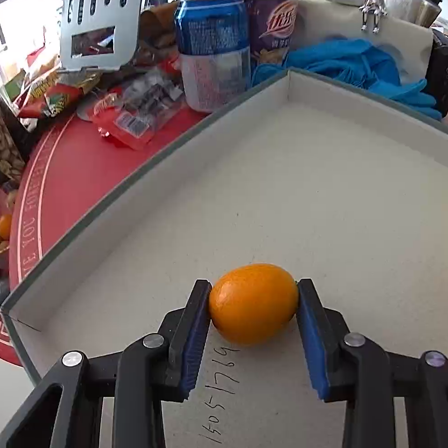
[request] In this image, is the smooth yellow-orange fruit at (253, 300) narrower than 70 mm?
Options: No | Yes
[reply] Yes
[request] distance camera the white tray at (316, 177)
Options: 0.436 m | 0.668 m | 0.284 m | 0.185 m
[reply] 0.185 m
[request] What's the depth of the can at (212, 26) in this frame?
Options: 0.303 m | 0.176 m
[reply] 0.176 m
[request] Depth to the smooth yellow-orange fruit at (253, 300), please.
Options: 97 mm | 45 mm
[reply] 97 mm
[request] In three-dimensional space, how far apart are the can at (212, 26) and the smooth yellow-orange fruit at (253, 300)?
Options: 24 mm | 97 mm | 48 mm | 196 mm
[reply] 196 mm
